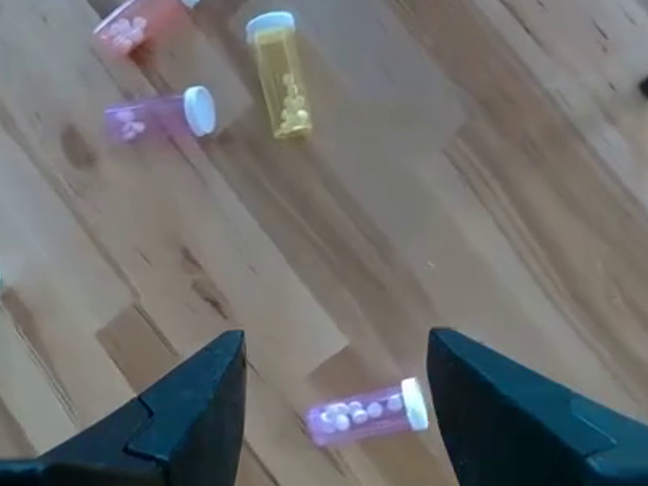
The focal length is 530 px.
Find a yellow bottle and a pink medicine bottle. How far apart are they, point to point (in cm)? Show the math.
Yellow bottle: pixel (272, 26), depth ≈ 29.1 cm
Pink medicine bottle: pixel (172, 115), depth ≈ 31.8 cm
Difference across the image ≈ 7.5 cm
Depth difference = 31.8 - 29.1 = 2.7 cm
Total distance = √(difference across the image² + depth difference²) = √(7.5² + 2.7²) = 8.0 cm
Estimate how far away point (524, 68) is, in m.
0.274
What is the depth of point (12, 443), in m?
0.357
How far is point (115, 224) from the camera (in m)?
0.330
